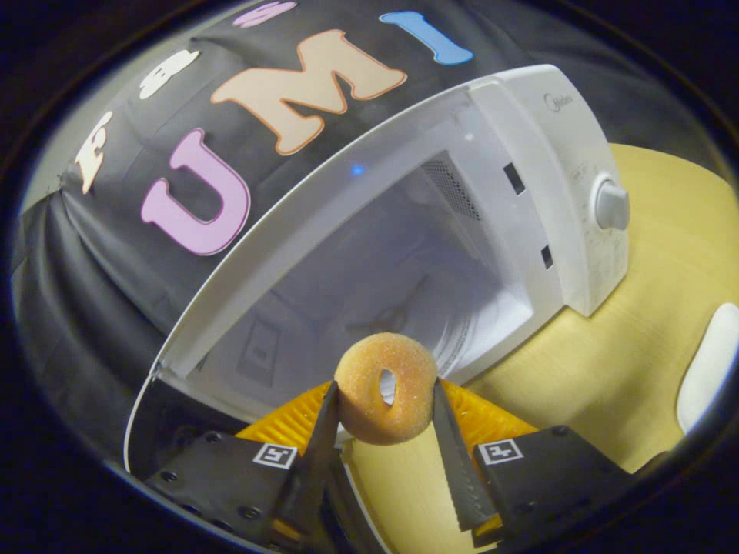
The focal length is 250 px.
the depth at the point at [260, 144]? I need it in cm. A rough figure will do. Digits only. 41
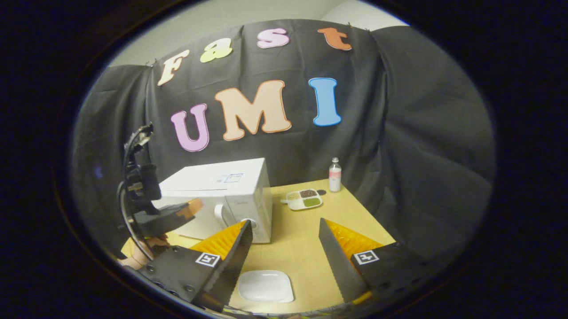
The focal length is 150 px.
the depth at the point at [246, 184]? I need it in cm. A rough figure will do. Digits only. 37
